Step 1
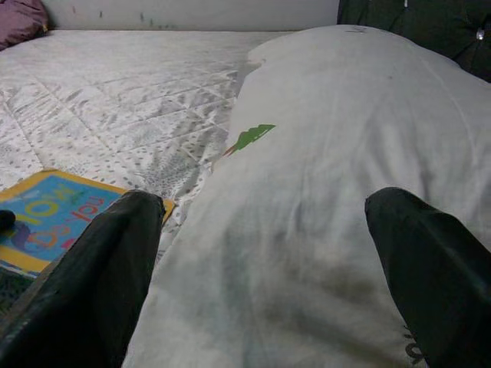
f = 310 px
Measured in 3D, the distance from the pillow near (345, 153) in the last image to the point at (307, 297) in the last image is 104 mm.
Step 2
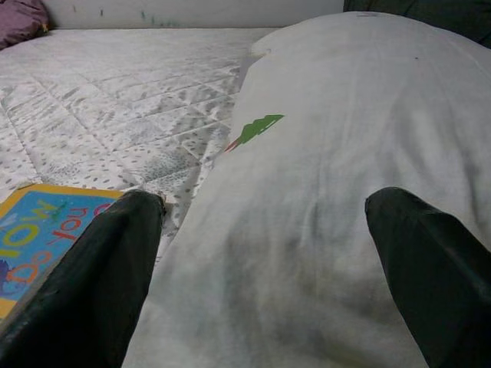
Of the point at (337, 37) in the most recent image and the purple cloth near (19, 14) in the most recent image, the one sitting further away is the purple cloth near (19, 14) in the most recent image.
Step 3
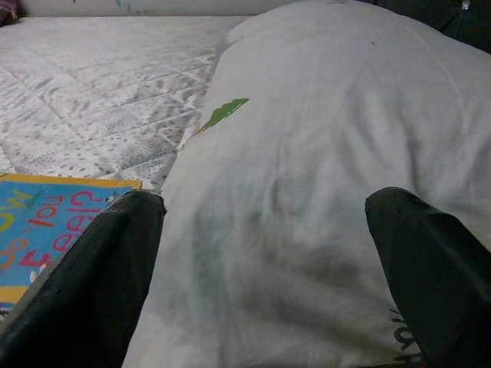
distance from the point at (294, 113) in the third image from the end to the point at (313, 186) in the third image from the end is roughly 89 mm
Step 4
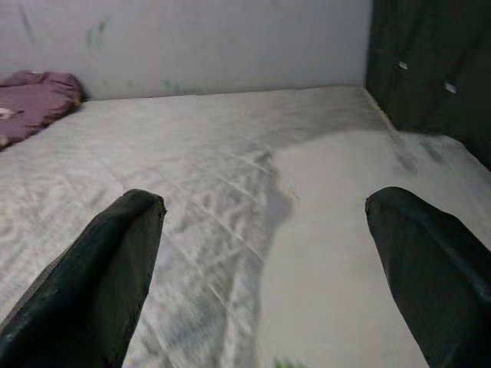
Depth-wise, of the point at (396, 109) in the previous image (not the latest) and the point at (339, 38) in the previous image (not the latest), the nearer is the point at (396, 109) in the previous image (not the latest).
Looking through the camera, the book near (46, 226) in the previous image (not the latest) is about 333 mm away.
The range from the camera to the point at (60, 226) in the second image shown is 344 mm.
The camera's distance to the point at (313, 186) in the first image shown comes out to 219 mm.
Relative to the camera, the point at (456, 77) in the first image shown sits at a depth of 299 mm.
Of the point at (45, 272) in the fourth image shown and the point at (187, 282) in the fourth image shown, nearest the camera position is the point at (45, 272) in the fourth image shown.
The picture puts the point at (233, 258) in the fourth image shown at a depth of 514 mm.
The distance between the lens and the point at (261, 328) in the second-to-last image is 203 mm.
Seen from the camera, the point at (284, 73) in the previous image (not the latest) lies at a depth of 259 mm.
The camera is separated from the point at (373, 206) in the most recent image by 98 mm.
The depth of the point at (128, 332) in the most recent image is 76 mm.
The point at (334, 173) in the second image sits 186 mm from the camera.
